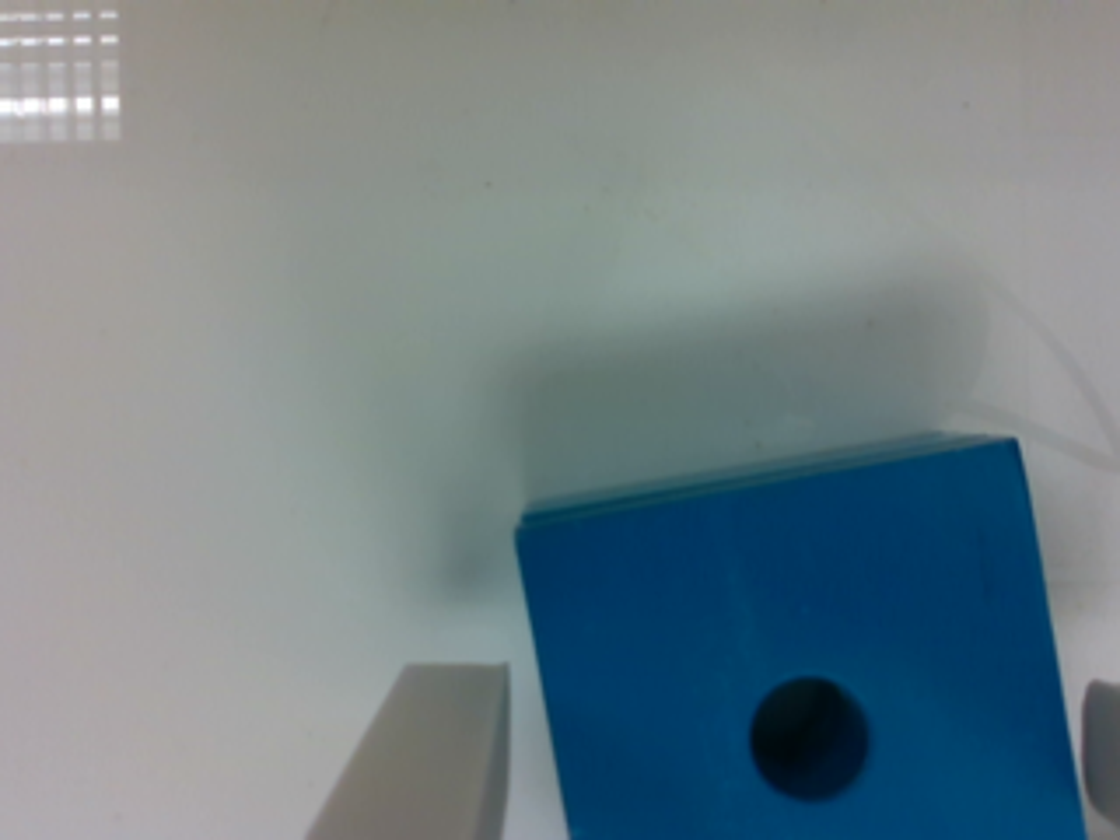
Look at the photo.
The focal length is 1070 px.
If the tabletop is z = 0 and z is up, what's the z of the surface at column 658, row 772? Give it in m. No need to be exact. About 0.03 m.
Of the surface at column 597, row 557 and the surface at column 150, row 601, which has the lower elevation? The surface at column 150, row 601.
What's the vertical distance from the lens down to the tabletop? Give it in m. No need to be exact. About 0.17 m.
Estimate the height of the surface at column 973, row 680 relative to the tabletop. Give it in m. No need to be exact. About 0.03 m.
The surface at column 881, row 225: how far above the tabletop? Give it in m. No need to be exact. About 0.00 m.
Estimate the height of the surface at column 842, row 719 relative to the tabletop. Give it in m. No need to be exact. About 0.02 m.
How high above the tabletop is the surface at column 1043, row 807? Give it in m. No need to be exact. About 0.03 m.
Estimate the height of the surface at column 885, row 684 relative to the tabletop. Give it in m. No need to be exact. About 0.03 m.
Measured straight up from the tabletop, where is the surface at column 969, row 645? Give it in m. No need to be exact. About 0.03 m.
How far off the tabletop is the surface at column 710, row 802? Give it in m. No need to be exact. About 0.03 m.
